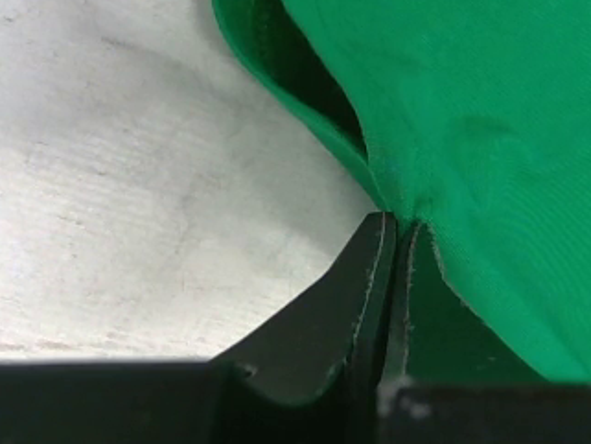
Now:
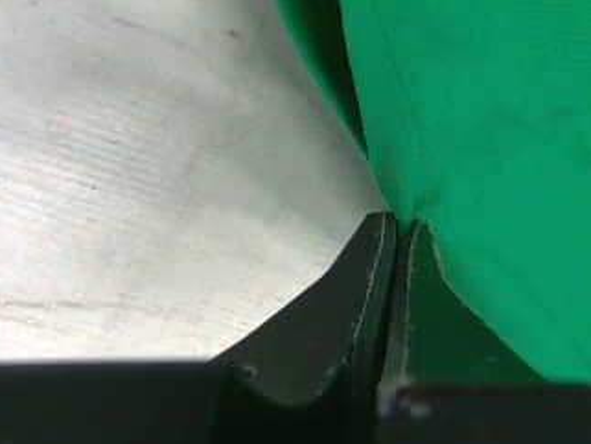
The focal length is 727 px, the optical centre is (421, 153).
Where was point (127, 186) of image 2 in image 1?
[117, 220]
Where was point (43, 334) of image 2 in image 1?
hidden
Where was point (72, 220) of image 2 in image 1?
[55, 257]
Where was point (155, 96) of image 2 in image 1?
[149, 123]
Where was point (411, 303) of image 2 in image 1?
on the gripper
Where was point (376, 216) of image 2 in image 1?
on the gripper
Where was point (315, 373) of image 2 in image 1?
on the gripper
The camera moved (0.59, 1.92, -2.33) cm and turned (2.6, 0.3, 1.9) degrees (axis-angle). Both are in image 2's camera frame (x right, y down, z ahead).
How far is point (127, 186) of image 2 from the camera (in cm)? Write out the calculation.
In image 1: (117, 220)
Lens distortion: small
Without the rotation = (117, 220) rotated by (-2.6, -0.3, -1.9) degrees = (114, 264)
Parallax in y = 264 - 186 = 78 px
Pixels from centre = 264 - 153 = 111 px
Depth = (focal length * move down - pixels from centre * move ahead) / parallax = (727 * 1.92 - 111 * (-2.33)) / 78 = (1395.84 - (-258.63)) / 78 = 1654.47 / 78 = 21.2 cm
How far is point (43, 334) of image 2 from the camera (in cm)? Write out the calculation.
In image 1: hidden, so can't triangulate
Depth ≈ 21.8 cm
